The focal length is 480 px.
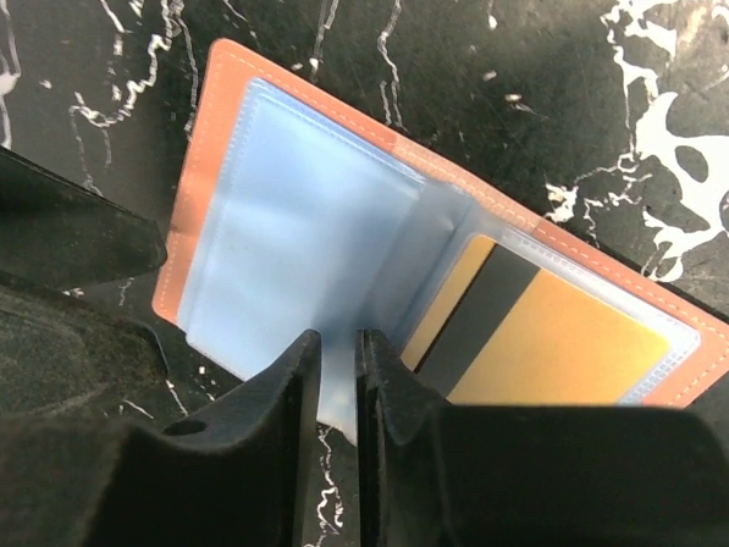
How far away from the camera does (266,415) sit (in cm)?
7.8

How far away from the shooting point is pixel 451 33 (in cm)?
11.7

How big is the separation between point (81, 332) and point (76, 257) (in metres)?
0.073

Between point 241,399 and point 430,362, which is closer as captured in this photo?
point 241,399

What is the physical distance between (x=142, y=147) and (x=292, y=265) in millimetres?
69

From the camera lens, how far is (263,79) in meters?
0.136

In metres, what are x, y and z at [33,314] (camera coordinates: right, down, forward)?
(-0.052, 0.006, 0.075)

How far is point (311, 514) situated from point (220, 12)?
191 millimetres

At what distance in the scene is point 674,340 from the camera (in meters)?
0.118

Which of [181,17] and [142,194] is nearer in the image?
[181,17]

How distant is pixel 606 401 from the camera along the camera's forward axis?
12.7 cm

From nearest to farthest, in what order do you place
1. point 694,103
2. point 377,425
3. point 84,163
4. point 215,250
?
point 377,425 → point 694,103 → point 215,250 → point 84,163

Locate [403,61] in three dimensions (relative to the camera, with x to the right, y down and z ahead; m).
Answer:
(0.010, -0.054, 0.123)

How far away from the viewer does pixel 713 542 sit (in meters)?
0.029

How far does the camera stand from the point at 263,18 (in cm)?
13.3

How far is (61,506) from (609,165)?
0.402 ft

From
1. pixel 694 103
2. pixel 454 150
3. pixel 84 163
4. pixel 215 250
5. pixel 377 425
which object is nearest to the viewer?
pixel 377 425

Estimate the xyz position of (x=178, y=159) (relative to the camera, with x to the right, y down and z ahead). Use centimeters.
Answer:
(-6.2, -3.8, 16.0)

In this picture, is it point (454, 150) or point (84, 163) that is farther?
point (84, 163)

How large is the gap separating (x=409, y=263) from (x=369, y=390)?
0.165ft

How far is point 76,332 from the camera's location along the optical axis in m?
0.079

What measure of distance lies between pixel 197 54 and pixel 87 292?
0.379 feet

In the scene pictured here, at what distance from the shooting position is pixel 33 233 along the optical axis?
133 millimetres
